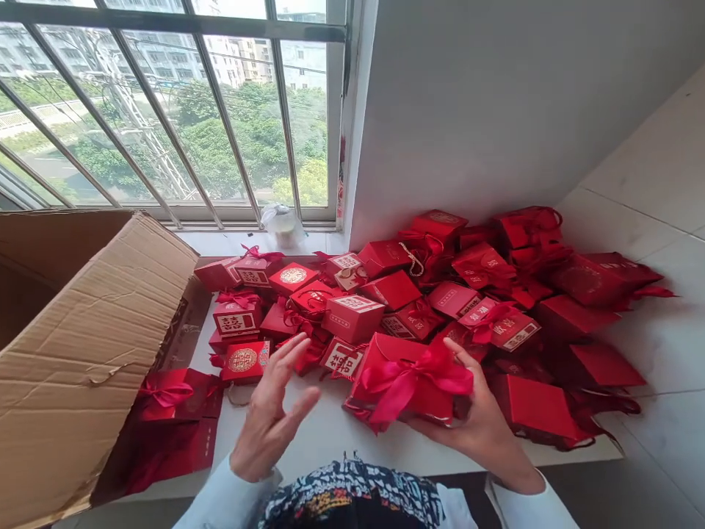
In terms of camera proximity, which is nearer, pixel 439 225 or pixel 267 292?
pixel 439 225

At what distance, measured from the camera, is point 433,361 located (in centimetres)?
24.5

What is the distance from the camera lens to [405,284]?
542 mm

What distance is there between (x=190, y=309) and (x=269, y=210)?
41.3 centimetres

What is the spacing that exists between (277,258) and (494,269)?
0.512 m

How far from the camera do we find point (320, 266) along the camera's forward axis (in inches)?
28.07

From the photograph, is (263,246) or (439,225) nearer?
(439,225)

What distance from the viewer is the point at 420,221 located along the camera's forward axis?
1.774ft

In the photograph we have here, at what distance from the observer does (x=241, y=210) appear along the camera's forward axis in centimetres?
74.7

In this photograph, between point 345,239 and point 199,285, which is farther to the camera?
point 345,239

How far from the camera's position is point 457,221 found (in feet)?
1.723

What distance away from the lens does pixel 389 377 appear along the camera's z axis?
0.223 m

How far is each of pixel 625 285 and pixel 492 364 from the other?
0.326 m

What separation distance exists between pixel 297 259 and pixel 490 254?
1.685 ft

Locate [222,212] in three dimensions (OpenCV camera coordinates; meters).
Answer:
(-0.430, -0.228, 0.749)

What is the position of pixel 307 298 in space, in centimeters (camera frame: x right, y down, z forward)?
(-10.6, 10.6, 53.6)

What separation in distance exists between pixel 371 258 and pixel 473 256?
0.219 metres

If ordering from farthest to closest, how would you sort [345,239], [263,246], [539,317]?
[263,246]
[345,239]
[539,317]

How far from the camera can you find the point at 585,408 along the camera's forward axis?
0.474 m

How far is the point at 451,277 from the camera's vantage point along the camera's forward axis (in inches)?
23.08

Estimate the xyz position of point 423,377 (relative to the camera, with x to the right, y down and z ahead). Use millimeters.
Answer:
(68, 146, 228)

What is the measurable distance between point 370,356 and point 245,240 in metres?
0.817

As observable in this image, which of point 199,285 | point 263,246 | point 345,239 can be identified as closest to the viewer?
point 199,285
